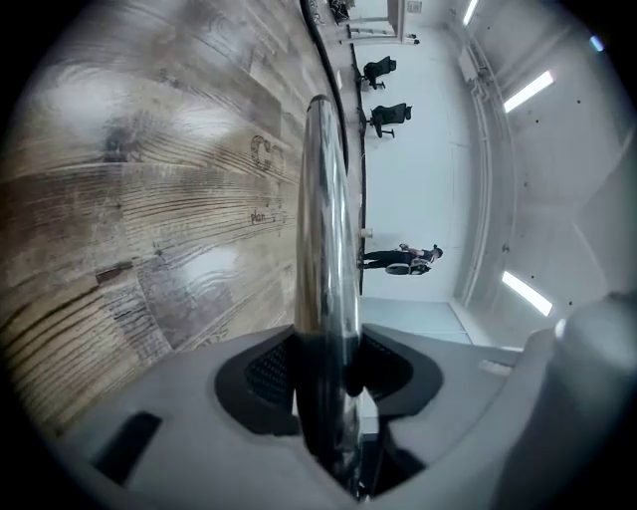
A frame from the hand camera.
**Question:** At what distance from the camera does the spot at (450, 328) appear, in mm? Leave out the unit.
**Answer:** 2329

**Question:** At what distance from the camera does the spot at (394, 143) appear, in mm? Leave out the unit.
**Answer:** 2571

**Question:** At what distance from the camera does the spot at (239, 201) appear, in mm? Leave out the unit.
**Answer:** 208

